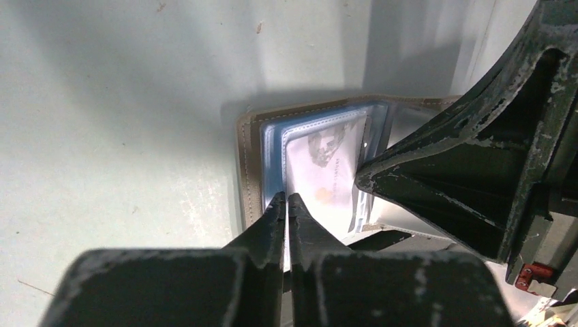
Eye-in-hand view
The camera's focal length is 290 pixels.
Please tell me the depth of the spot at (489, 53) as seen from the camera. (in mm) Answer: Somewhere near 176 mm.
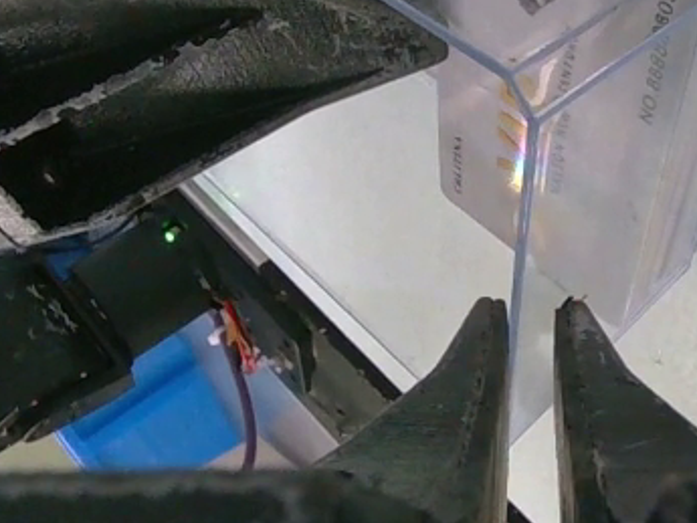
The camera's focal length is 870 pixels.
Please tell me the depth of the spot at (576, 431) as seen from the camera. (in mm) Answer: Somewhere near 87 mm.
